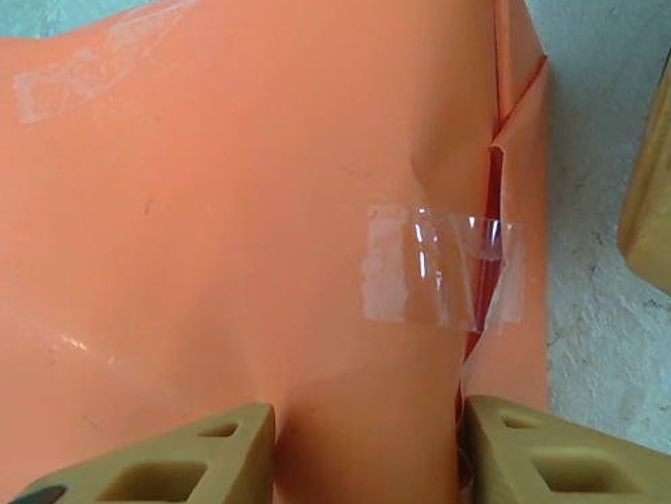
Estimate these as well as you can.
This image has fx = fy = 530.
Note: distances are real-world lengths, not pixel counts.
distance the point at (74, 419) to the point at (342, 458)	0.068 m
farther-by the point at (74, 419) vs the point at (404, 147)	0.034 m
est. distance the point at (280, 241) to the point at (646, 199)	0.065 m
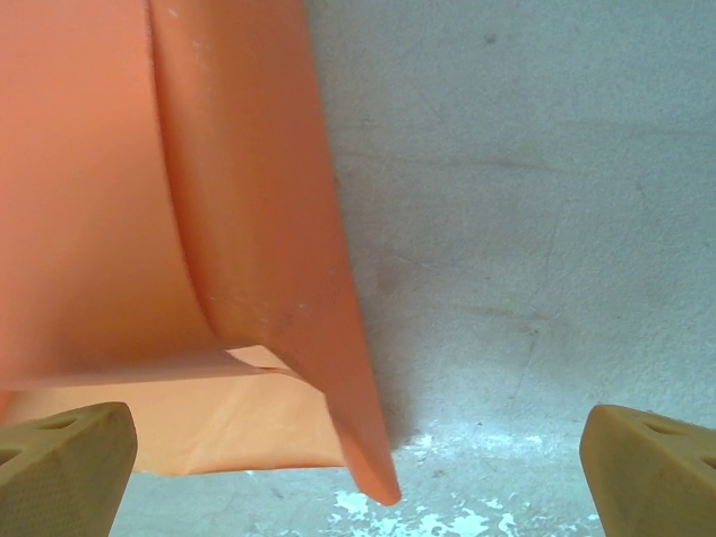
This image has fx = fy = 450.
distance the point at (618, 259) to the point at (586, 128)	0.038 m
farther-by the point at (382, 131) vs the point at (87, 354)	0.048 m
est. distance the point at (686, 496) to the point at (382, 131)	0.112 m
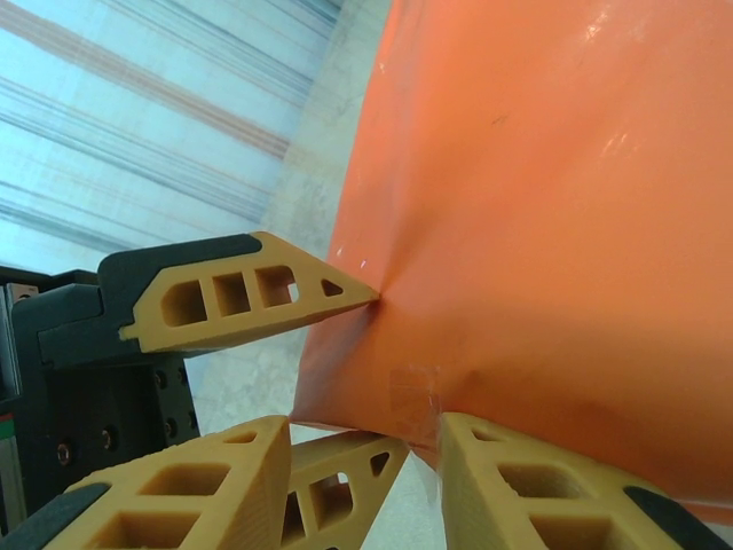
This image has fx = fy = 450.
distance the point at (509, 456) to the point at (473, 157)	0.063 m
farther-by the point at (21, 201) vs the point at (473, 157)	0.466 m
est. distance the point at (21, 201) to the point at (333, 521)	0.645 m
